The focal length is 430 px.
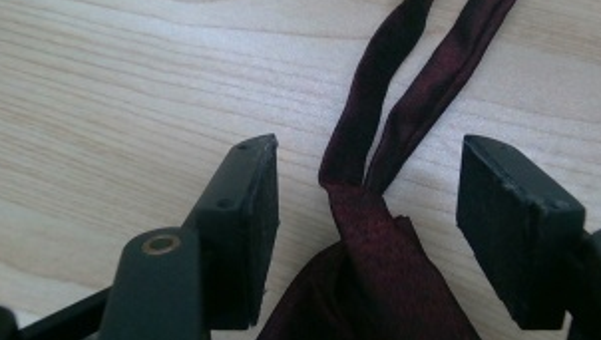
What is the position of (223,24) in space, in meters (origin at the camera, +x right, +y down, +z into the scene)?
(-0.025, -0.049, 0.145)

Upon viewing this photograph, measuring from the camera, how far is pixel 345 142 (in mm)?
135

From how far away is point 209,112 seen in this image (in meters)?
0.144

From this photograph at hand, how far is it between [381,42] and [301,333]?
0.090m

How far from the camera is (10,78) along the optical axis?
0.155 m

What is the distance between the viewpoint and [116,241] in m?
0.146

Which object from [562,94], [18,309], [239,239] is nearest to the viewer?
[239,239]

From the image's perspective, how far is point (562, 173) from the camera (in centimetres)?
12.7

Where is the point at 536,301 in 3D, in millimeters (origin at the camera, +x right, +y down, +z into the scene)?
(40, 22, 71)

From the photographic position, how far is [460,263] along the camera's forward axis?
13.0 cm

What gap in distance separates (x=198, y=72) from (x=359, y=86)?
0.054 meters

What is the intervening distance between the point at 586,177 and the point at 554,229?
0.077m

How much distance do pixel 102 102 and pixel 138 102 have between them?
0.012 meters

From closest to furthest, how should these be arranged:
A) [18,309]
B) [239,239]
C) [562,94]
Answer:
[239,239]
[562,94]
[18,309]

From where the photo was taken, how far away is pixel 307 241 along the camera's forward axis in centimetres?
13.7

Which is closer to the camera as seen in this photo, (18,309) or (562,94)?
(562,94)

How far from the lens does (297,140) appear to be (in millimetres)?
140

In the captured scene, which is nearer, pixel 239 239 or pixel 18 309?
pixel 239 239

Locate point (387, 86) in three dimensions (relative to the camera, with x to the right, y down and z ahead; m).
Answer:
(0.028, -0.027, 0.137)

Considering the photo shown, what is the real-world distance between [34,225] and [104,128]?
3.9cm

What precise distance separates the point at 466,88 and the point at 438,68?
0.036 ft

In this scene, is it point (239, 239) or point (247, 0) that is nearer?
point (239, 239)

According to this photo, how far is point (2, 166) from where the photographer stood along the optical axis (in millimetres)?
153
